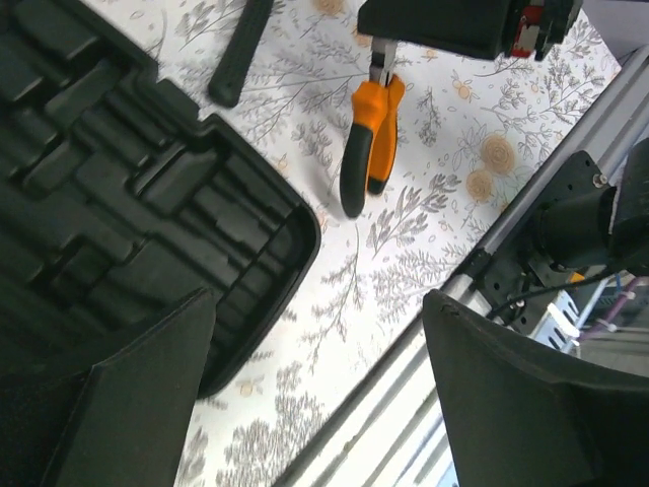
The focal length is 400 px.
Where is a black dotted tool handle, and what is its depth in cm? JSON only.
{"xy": [228, 78], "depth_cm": 26.3}
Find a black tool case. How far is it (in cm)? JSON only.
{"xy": [136, 203], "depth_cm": 22.3}
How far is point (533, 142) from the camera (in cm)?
38.5
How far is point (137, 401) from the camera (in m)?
0.088
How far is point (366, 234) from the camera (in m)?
0.303
